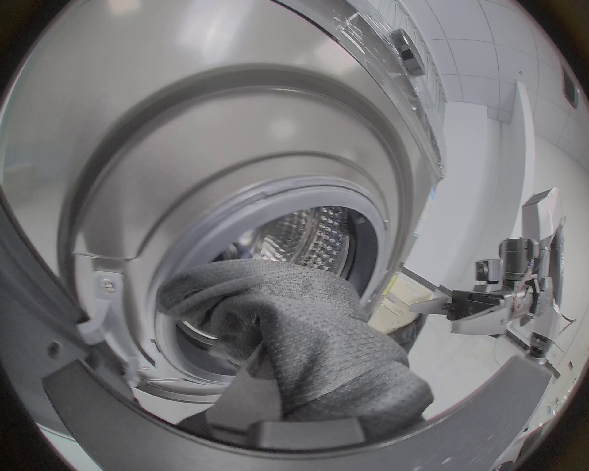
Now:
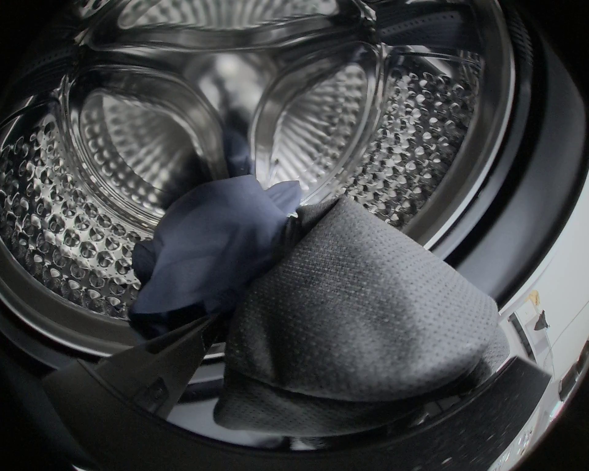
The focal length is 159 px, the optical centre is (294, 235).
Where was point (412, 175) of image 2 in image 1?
[332, 260]
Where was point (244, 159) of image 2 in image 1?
[248, 261]
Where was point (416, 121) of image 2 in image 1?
[333, 234]
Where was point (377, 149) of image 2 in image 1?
[316, 243]
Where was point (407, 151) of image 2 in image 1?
[329, 247]
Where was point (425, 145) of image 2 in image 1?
[337, 244]
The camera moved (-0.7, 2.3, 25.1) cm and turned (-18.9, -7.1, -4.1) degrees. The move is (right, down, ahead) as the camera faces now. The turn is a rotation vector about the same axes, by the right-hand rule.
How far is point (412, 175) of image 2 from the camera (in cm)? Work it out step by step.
In image 1: (332, 260)
Lens distortion: too large to triangulate
Depth ≈ 19.5 cm
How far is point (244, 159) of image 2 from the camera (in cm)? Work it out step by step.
In image 1: (248, 261)
Lens distortion: too large to triangulate
Depth ≈ 19.7 cm
